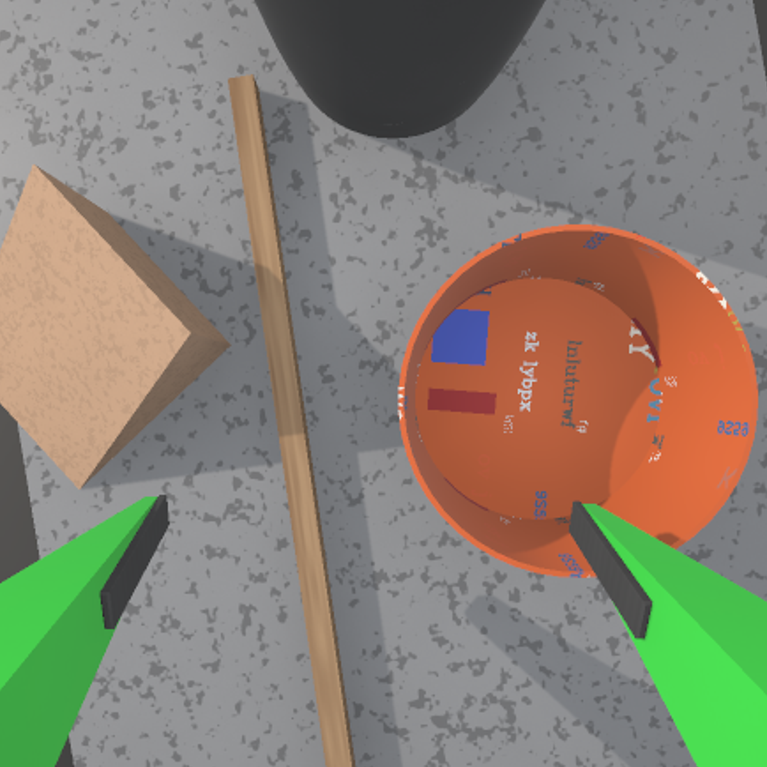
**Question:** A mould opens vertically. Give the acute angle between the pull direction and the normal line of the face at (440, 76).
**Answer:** 87°

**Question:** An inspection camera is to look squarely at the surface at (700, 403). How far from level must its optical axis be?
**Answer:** 9°

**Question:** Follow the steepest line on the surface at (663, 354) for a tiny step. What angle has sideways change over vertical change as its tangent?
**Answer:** 10°

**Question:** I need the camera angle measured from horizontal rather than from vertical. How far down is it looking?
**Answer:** 89°

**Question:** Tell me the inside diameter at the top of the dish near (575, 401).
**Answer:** 9 cm

